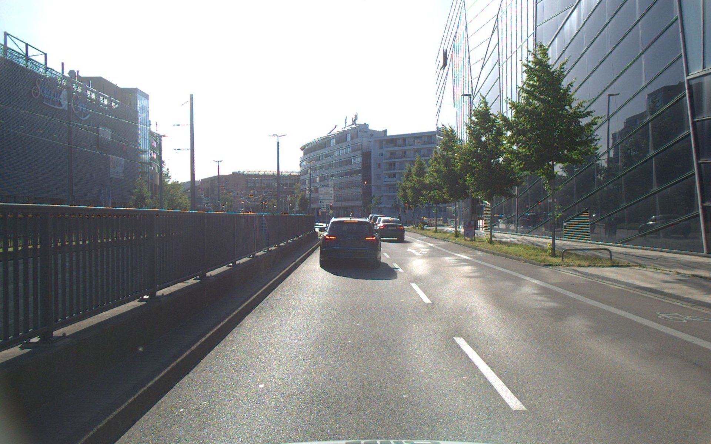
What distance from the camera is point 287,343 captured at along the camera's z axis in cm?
669

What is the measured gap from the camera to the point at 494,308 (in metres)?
9.43

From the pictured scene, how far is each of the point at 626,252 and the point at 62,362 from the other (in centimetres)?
1949

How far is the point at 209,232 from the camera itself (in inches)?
381

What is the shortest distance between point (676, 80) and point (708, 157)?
3.54m

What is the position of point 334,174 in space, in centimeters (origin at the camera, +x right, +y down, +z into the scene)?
(-358, -558, 7911)

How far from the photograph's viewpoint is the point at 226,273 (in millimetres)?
10149

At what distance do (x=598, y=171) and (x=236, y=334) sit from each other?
82.6 feet

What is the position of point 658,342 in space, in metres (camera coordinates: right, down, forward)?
(3.55, 1.42, 7.15)

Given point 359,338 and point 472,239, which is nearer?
point 359,338

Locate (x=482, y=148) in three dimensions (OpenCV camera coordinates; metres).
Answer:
(6.20, -3.38, 30.54)

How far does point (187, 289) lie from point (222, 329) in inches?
31.8

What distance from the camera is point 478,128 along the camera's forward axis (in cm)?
3138

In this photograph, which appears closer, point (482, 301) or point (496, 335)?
point (496, 335)

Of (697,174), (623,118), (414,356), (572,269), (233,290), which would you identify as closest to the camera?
(414,356)

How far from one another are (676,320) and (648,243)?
1647 centimetres

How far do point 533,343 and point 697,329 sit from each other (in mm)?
2735

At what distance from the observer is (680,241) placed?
21.3 metres

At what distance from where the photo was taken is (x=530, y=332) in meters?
7.64

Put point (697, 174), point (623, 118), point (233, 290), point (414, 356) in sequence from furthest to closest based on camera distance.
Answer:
point (623, 118), point (697, 174), point (233, 290), point (414, 356)

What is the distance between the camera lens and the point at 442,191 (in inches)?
1672

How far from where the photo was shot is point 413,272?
1484cm

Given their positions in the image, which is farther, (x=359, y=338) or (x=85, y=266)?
(x=359, y=338)
